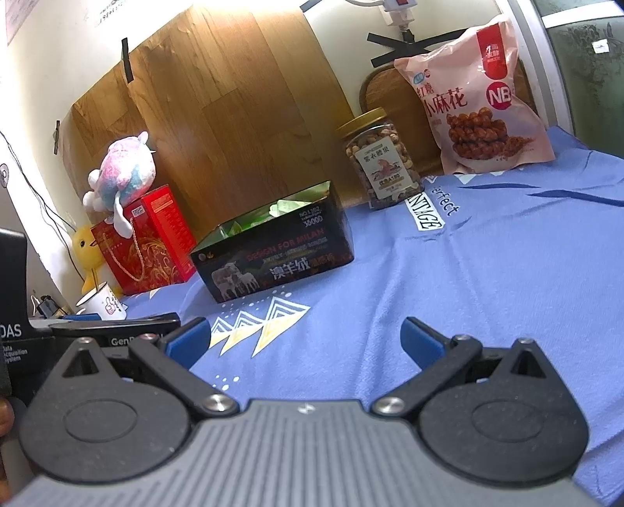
**Question:** Compute the depth difference, the surface at <385, 187> minus the surface at <545, 341>.
A) 137.5 cm B) 30.8 cm C) 14.6 cm D) 65.1 cm
**Answer:** B) 30.8 cm

**Question:** Along the viewing direction, how far away is the pink snack bag @ <475, 97>?
A) 7.6 cm B) 15.6 cm C) 32.0 cm
**Answer:** C) 32.0 cm

**Question:** Is the surface at <406, 58> at less than 90 cm from the camera?
A) No B) Yes
**Answer:** B) Yes

**Question:** What's the camera depth reading for the surface at <372, 213>?
A) 106.6 cm B) 163.5 cm C) 45.3 cm D) 69.5 cm
**Answer:** C) 45.3 cm

**Question:** How far is the surface at <385, 187> from the pink snack bag @ <475, 97>?
A) 20.5 cm B) 11.3 cm C) 6.2 cm D) 3.4 cm
**Answer:** A) 20.5 cm

**Question:** Along the viewing direction, how far away is the surface at <174, 20>?
A) 41.2 cm B) 82.9 cm
**Answer:** A) 41.2 cm

**Question:** The surface at <126, 83> is how far from the camera?
A) 30.1 cm B) 11.7 cm C) 48.2 cm D) 18.8 cm
**Answer:** C) 48.2 cm

